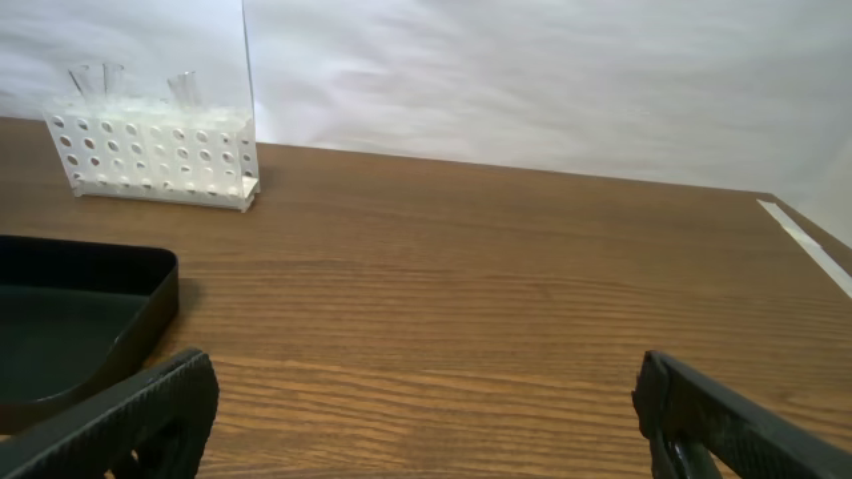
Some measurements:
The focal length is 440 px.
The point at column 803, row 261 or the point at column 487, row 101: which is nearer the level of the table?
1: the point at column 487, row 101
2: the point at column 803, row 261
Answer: 2
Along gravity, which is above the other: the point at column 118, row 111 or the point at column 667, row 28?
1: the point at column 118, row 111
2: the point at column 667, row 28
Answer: 2
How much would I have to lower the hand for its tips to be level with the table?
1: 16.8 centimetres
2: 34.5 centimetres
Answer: 1
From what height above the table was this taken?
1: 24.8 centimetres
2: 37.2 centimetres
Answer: 1
